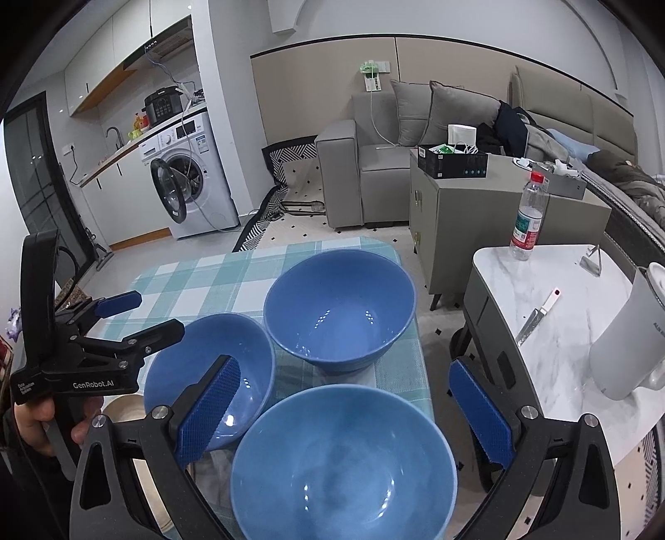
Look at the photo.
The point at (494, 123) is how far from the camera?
about 101.2 centimetres
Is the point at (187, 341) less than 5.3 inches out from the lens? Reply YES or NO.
NO
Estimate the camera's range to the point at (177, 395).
about 23.7 centimetres
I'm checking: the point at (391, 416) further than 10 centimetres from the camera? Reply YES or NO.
YES
